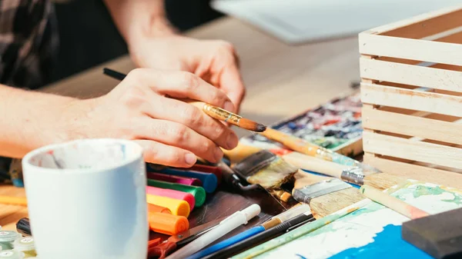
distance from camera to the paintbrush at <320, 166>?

32.1 in.

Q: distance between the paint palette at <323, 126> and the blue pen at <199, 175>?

6.6 in.

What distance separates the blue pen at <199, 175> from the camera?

31.6 in.

